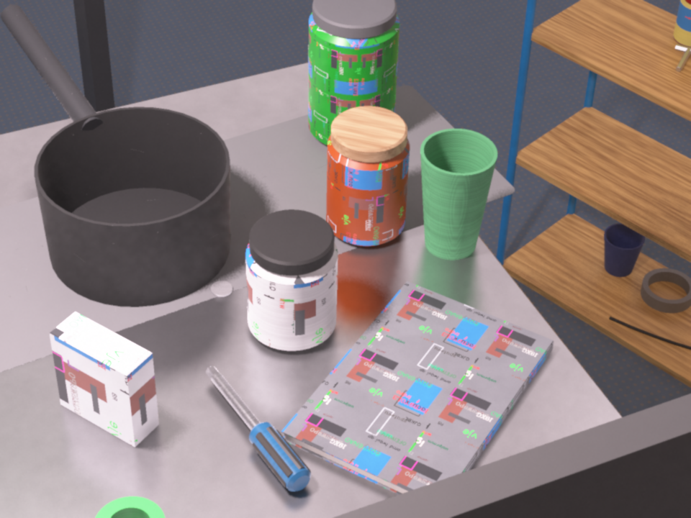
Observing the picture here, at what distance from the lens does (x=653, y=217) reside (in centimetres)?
242.8

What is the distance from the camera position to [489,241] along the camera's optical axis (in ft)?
9.14

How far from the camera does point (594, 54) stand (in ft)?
7.65

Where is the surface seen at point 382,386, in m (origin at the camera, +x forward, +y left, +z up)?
(1.188, -0.030, -0.105)

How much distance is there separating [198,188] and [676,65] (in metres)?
1.19

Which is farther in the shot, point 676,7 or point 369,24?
point 676,7

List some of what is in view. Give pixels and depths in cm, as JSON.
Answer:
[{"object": "pot", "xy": [127, 188], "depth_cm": 138.2}, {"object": "screwdriver", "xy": [266, 439], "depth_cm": 112.7}]

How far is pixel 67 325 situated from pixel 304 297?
0.19 meters

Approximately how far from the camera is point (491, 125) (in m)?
3.07

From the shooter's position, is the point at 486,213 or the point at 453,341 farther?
the point at 486,213

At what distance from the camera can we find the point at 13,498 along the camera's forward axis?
1105mm

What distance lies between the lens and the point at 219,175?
131.9 cm

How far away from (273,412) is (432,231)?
0.24 metres

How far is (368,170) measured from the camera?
1.27 meters

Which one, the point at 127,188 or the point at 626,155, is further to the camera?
the point at 626,155

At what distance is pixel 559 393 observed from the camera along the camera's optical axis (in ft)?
3.94

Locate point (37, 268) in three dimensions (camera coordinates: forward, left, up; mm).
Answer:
(1301, 277, -9)

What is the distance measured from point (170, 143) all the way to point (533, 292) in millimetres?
1437
